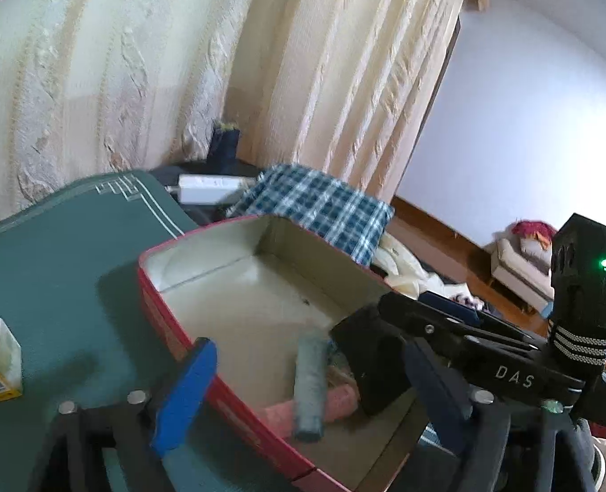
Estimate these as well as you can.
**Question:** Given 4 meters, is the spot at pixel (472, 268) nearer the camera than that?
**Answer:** Yes.

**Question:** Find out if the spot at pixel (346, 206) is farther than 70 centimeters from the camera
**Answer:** No.

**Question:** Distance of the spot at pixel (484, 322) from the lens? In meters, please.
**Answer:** About 0.177 meters.

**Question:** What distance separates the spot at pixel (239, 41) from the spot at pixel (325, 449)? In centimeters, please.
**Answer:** About 66.9 centimeters.

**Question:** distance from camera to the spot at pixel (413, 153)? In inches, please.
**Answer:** About 94.0 inches.

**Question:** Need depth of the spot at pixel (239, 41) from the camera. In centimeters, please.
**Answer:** About 44.8 centimeters.

